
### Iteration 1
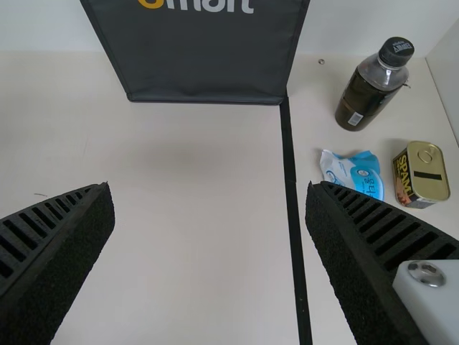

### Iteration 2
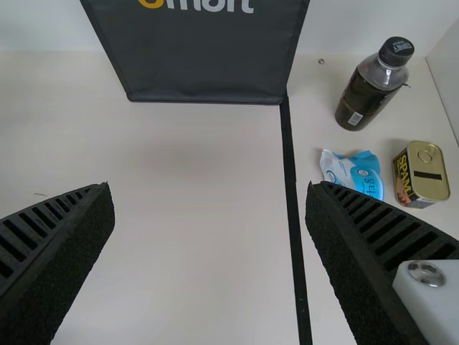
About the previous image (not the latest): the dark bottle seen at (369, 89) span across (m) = 0.072

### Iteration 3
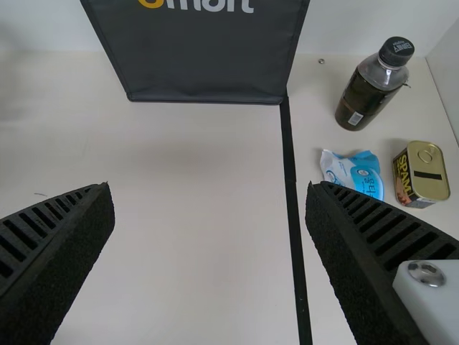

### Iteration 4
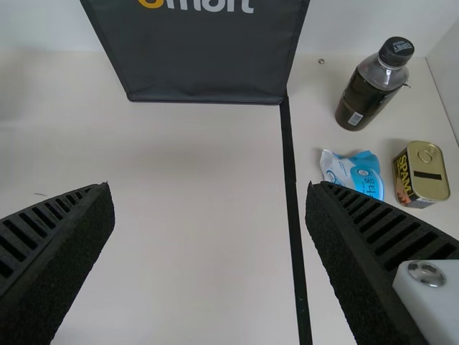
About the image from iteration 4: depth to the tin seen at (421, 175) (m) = 0.427
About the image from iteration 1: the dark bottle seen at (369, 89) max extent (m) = 0.166
